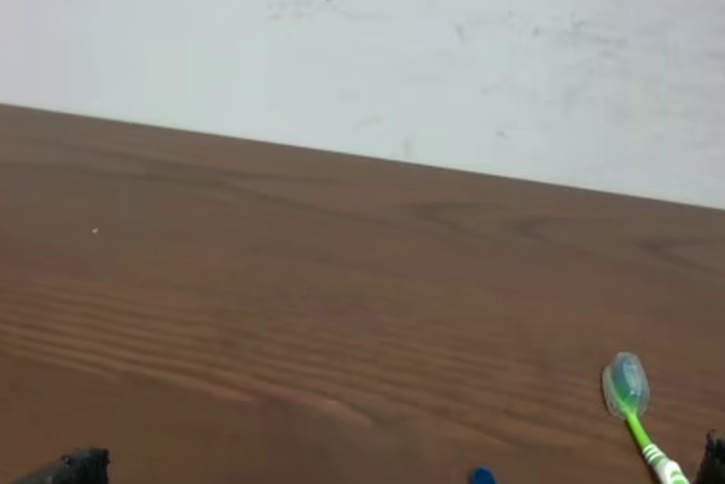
Input: gripper right or left of the toothbrush at pixel <624, 379>?
Output: left
Input: Is 0.08 m forward too far, in the sense that the gripper's fingertips would go past the toothbrush at pixel <624, 379>? True or false?
Output: false
